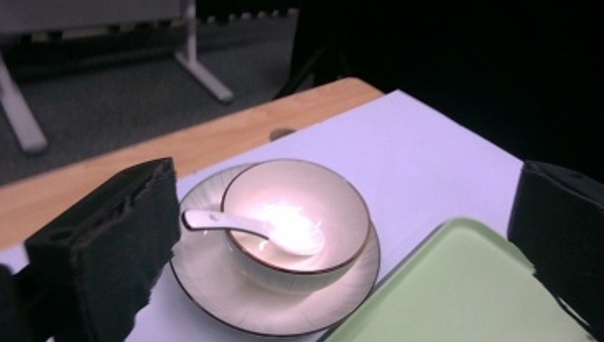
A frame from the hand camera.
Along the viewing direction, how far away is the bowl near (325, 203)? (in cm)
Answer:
31.2 centimetres
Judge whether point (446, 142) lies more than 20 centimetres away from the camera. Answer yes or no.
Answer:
yes
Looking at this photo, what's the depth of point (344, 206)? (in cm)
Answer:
30.3 centimetres
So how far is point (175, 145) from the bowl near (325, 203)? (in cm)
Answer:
23.4 centimetres
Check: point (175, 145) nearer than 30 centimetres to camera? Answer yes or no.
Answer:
no
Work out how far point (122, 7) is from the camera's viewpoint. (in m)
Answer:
1.498 metres
